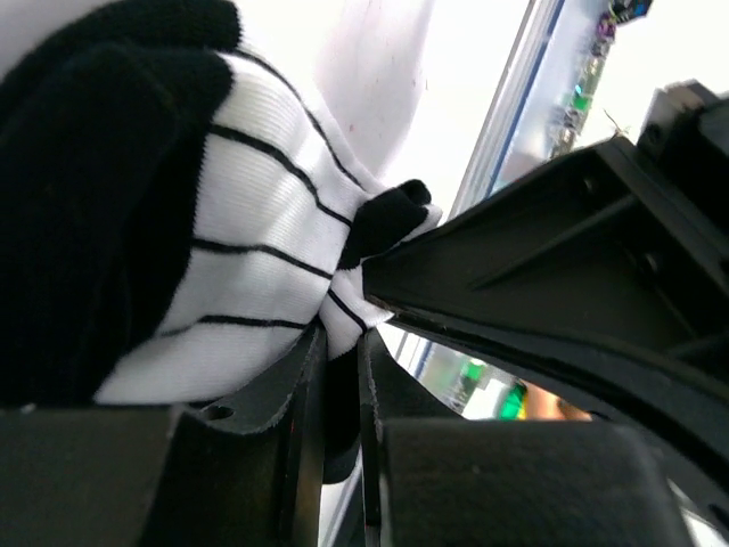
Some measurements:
What's the z-distance of point (210, 362) from the camera?
(A) 32 centimetres (B) 10 centimetres (C) 15 centimetres (D) 21 centimetres
B

What's the z-distance of point (395, 381) from the camera?
(A) 9 centimetres (B) 17 centimetres (C) 30 centimetres
A

What's the z-distance of point (665, 21) from the camera?
(A) 88 centimetres (B) 145 centimetres
A

What's the z-distance of point (264, 405) from the camera?
(A) 4 centimetres (B) 8 centimetres (C) 2 centimetres (D) 16 centimetres
B

What's the z-distance of point (573, 227) from the camera?
(A) 12 centimetres (B) 22 centimetres
A

What's the z-distance of point (504, 342) from the camera?
(A) 7 centimetres (B) 21 centimetres (C) 34 centimetres (D) 12 centimetres
D

